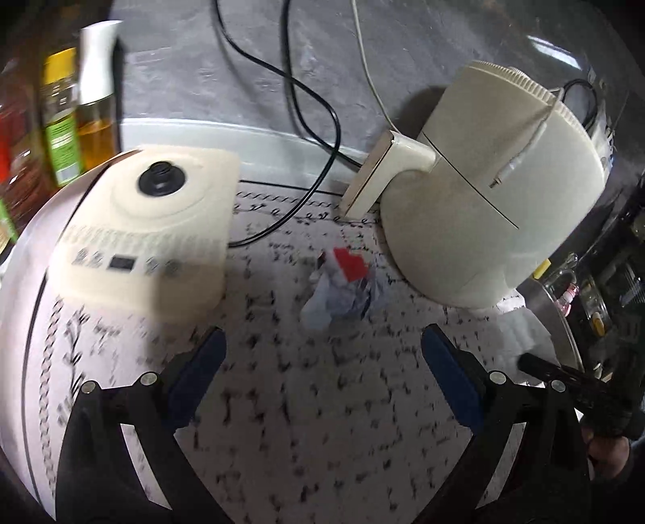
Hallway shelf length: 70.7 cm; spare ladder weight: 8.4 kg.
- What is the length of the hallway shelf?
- 70.7 cm
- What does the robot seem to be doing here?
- It seems to be reaching its open gripper toward the crumpled white and red item on the table.
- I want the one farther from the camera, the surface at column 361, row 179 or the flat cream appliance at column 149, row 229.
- The surface at column 361, row 179
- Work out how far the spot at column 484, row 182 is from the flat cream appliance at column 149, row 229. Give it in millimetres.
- 284mm
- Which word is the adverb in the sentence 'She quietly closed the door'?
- Quietly
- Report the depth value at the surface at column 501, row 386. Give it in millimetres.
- 58mm
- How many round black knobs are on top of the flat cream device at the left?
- Just one
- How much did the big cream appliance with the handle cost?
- The photo can't tell me what it cost.
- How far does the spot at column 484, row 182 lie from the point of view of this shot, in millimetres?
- 167mm
